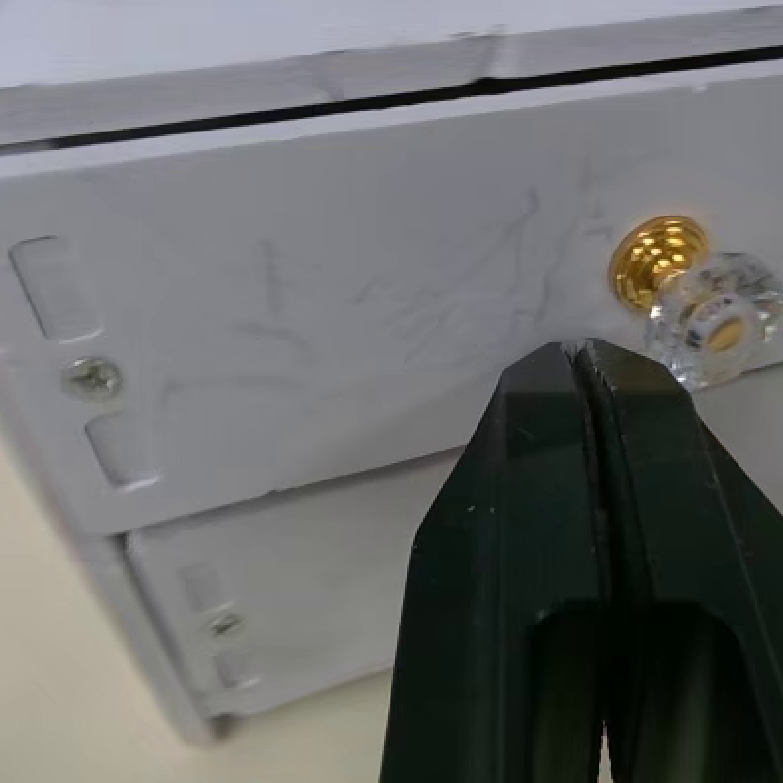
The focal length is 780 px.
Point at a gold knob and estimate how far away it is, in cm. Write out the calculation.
Position in the image: (671, 244)
Edges: (615, 294), (693, 222)
Apparent size = sqrt((693 - 615)^2 + (294 - 222)^2) = 106 px
Physical size ≈ 1.3 cm
Depth = focal length * physical size / apparent size = 780 * 1.3 / 106 = 9.6 cm
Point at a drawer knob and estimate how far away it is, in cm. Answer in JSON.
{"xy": [710, 307], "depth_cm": 9.4}
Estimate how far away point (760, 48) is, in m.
0.09
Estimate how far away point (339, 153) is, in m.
0.07
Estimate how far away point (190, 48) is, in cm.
7.4
